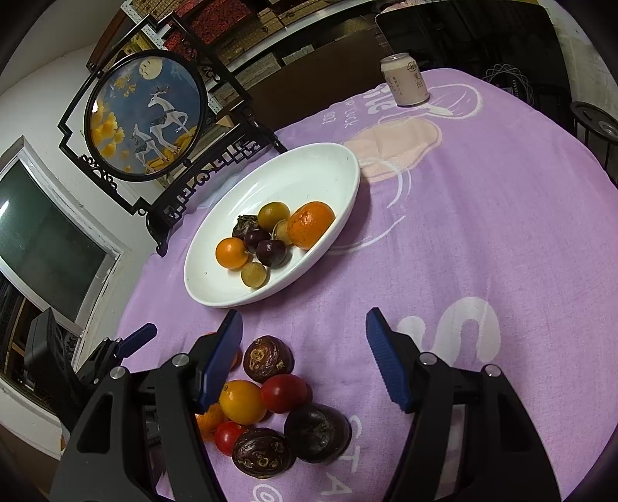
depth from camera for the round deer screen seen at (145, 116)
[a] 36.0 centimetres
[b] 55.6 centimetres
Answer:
a
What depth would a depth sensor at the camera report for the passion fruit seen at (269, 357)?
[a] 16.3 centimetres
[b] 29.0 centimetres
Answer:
a
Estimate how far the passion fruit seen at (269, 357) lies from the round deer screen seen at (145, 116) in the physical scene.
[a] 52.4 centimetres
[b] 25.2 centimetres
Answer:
a
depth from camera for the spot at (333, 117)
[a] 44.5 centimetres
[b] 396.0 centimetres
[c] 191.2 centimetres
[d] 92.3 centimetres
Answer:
a
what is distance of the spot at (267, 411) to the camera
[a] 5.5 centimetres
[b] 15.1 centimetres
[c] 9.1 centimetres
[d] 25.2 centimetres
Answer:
b
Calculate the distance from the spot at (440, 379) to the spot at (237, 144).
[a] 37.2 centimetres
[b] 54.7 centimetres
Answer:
b
